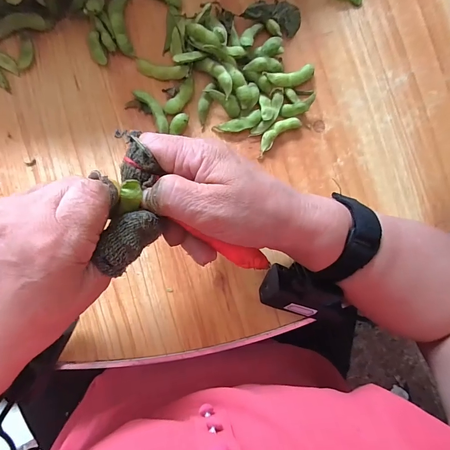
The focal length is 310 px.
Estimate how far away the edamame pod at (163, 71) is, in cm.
28.3
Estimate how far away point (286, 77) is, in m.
0.29
